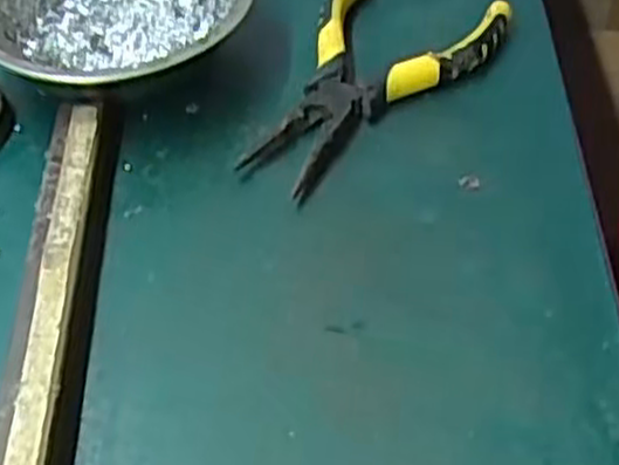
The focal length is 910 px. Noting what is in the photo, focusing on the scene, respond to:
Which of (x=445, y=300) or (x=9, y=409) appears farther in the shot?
(x=445, y=300)

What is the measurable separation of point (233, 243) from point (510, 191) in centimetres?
11.6

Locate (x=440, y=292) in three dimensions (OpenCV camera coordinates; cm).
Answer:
(5.0, 2.2, 34.5)

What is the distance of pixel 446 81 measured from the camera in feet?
1.33

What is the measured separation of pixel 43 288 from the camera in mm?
325

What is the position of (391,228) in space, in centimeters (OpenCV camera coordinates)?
(3.3, -0.1, 36.5)

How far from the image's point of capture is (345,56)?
409mm

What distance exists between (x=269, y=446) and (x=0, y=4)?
0.809 ft

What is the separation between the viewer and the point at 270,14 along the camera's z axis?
17.45 inches

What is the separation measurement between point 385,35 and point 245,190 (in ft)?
0.40

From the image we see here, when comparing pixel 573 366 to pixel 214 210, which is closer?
pixel 573 366

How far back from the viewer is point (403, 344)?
0.33 metres

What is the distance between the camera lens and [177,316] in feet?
1.11

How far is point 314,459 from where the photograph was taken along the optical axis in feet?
0.98

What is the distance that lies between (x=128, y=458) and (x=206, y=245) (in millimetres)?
94

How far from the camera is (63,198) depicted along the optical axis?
0.35 meters

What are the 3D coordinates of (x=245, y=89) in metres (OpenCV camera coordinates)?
(-0.030, -0.066, 0.415)

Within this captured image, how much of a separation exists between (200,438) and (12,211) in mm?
133

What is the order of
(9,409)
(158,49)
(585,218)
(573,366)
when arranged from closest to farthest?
(9,409), (573,366), (585,218), (158,49)

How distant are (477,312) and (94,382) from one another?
14.1cm

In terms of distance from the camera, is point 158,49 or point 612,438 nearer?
point 612,438

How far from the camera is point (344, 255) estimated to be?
356 mm

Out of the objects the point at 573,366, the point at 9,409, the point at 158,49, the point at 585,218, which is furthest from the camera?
the point at 158,49
